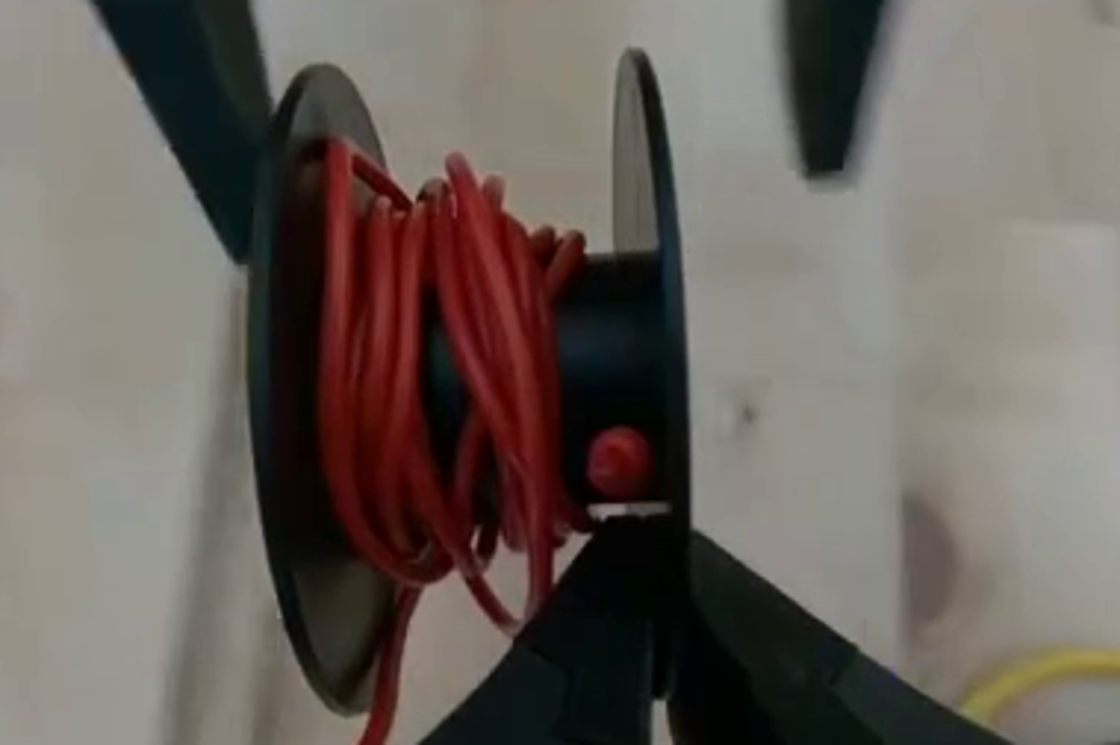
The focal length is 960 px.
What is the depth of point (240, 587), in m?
0.174
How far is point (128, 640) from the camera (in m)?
0.172
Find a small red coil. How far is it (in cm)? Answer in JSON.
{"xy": [437, 242], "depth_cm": 9.7}
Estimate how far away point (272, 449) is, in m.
0.086
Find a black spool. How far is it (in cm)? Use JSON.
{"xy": [623, 301], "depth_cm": 9.7}
